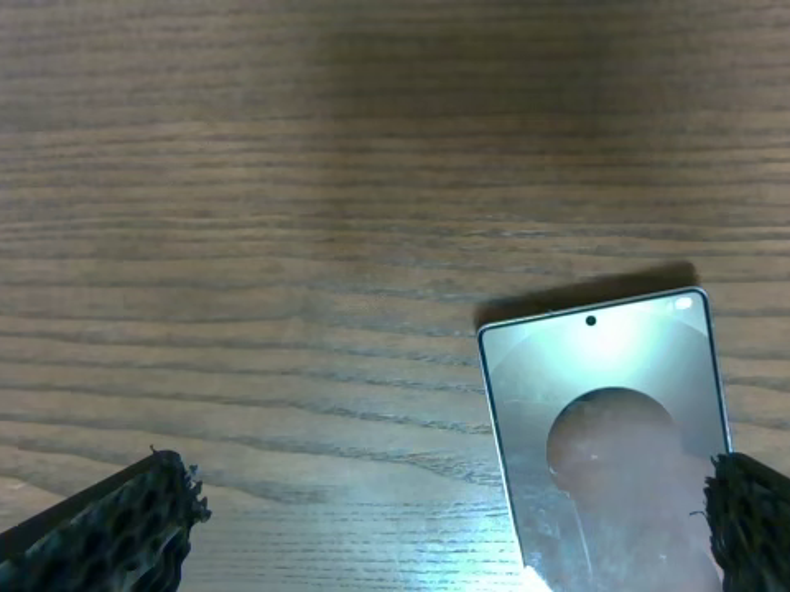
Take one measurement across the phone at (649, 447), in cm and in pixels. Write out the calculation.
Physical size ≈ 7.8 cm
Endpoints: (504, 471), (730, 434)
Apparent size = sqrt((730 - 504)^2 + (471 - 434)^2) = 229 px
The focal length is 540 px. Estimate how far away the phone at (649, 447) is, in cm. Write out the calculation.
Distance from the camera = focal length * physical size / apparent size = 540 * 7.8 / 229 = 18.4 cm
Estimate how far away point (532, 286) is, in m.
0.184
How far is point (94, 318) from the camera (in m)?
0.193
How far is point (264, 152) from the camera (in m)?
0.184
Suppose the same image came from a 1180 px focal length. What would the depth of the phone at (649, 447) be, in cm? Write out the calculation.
Distance from the camera = focal length * physical size / apparent size = 1180 * 7.8 / 229 = 40.2 cm
